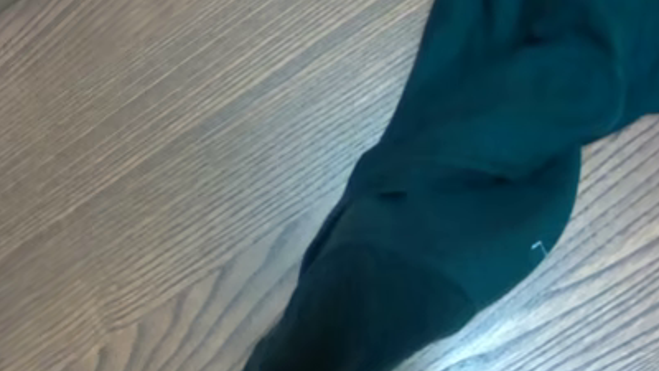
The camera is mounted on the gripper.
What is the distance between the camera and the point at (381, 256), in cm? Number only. 30.6
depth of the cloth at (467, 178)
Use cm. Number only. 32.3
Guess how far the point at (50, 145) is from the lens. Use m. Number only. 0.365
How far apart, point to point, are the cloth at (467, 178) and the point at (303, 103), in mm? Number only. 115
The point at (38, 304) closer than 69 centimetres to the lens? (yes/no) yes
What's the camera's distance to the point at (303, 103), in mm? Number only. 356
